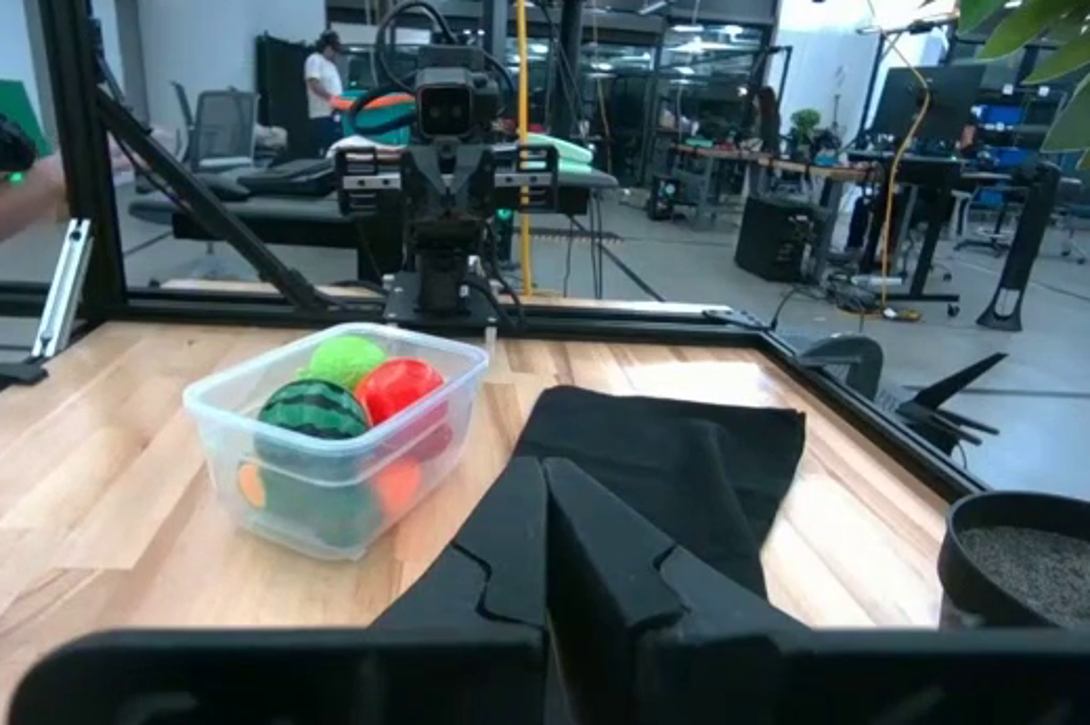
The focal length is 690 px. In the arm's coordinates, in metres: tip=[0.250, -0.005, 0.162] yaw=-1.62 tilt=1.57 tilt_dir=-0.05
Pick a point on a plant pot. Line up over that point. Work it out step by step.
Plant pot: pixel (996, 604)
Going straight down, the gripper lands: below the picture
Error right in the picture ≈ 0.175 m
Error up in the picture ≈ 0.098 m
Picture right, in the arm's axes = (cos(yaw), sin(yaw)) = (cos(-1.62), sin(-1.62)) = (-0.049, -0.999)
Picture up, in the arm's axes = (-sin(yaw), cos(yaw)) = (0.999, -0.049)
Move = error right × picture right + error up × picture up = 0.175 × (-0.049, -0.999) + 0.098 × (0.999, -0.049) = (0.089, -0.180) m
Target = tip + move = (0.250, -0.005) + (0.089, -0.180) = (0.339, -0.185) m
Length of the move = √(0.089² + (-0.180)²) = 0.201 m
Lined up before moving (within 0.02 m)? 0.201 ≥ 0.02, so no
